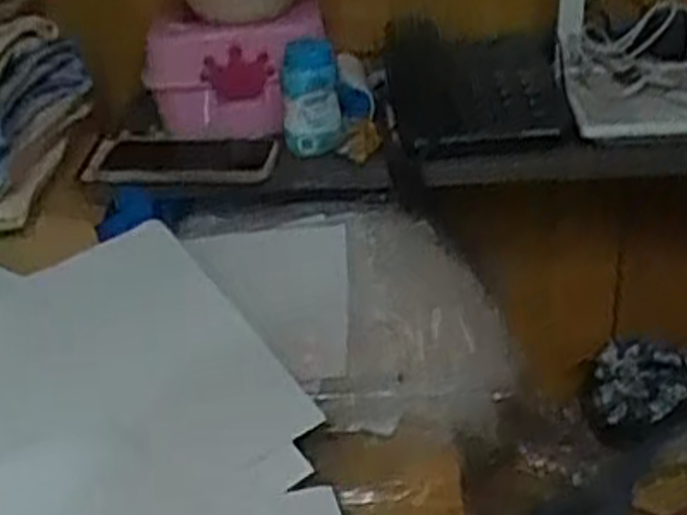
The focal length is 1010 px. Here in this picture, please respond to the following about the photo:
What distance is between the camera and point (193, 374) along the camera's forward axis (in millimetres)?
688

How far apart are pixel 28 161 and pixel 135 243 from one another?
0.245m

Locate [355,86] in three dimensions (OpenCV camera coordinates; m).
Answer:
(0.011, -0.163, 0.967)

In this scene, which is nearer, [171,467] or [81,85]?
[171,467]

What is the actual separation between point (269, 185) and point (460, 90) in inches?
7.80

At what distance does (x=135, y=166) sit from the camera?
0.922 meters

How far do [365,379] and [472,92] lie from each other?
36.3cm

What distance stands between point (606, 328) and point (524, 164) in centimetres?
37.7

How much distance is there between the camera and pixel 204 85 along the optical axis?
3.201 ft

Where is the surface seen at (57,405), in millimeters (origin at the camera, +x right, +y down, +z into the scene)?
(-188, 97, 655)

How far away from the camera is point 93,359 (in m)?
0.676

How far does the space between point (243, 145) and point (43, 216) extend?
0.647ft

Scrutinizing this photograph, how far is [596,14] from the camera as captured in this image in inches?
39.42

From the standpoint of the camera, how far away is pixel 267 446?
62.8 cm

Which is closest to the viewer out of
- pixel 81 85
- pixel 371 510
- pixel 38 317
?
pixel 371 510

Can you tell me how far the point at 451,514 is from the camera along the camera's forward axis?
1.990 feet

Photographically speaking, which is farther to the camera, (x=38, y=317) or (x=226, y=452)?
(x=38, y=317)

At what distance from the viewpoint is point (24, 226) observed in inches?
32.51

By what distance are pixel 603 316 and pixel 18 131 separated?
685 mm

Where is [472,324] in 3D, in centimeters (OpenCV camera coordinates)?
(9.9, 5.1, 77.3)

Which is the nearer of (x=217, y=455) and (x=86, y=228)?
(x=217, y=455)

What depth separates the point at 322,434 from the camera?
2.121ft

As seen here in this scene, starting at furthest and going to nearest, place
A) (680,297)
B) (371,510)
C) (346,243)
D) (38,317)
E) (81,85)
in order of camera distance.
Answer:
(680,297)
(81,85)
(346,243)
(38,317)
(371,510)
